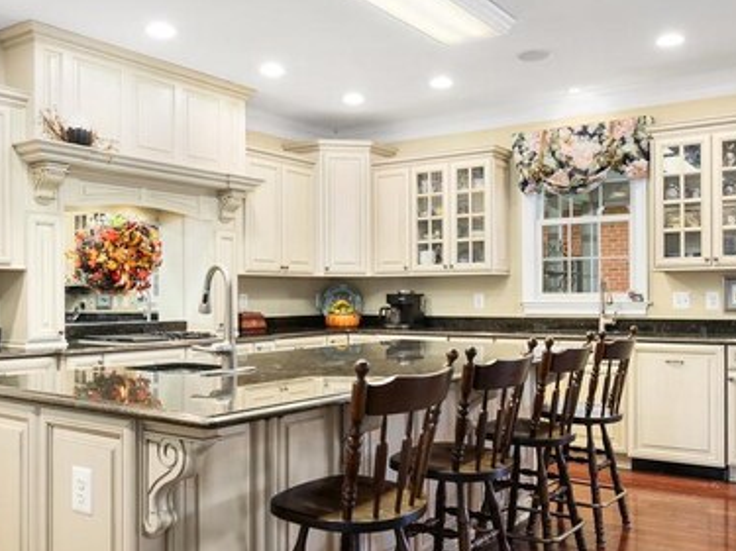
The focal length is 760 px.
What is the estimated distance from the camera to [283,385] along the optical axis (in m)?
2.43

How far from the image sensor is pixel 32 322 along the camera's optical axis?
14.6ft

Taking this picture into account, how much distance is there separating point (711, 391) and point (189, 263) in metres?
3.72

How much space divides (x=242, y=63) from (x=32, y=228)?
1.78m

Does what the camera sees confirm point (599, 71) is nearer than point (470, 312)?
Yes

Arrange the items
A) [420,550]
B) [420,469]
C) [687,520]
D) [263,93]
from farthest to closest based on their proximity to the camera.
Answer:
[263,93], [687,520], [420,550], [420,469]

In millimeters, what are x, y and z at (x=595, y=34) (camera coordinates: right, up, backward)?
(1400, 1480, -4679)

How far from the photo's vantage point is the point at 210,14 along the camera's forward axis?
4.37m

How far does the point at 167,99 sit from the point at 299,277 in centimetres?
209

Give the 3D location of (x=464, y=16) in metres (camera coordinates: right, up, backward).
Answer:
(0.51, 1.37, -4.05)

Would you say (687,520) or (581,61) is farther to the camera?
(581,61)

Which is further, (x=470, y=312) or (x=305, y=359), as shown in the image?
(x=470, y=312)

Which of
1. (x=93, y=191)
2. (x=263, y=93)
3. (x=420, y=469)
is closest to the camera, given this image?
(x=420, y=469)

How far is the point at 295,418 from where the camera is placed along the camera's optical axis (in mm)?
2517

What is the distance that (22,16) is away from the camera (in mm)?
4367

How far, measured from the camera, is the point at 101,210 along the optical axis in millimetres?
5271

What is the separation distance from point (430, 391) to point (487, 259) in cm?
422

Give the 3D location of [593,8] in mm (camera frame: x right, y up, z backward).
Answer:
(1266, 1493, -4272)

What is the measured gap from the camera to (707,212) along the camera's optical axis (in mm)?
5186

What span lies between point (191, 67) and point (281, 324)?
238cm

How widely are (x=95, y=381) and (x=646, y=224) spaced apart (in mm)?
4439

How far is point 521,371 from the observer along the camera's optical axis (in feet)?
8.72

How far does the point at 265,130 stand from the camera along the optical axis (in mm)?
6657
